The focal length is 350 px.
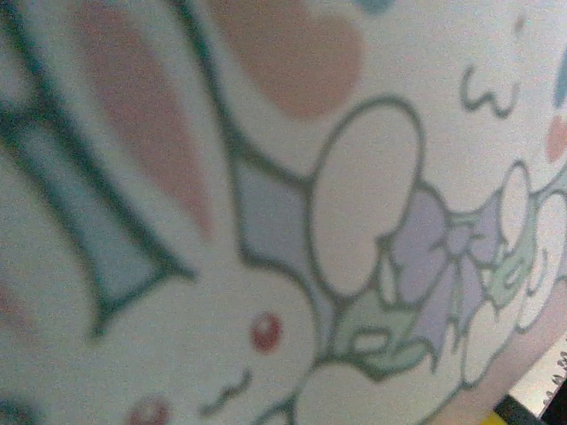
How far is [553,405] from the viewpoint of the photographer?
0.485 m

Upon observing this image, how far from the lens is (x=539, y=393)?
1.602 ft

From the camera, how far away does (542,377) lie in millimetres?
489

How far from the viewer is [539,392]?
489mm
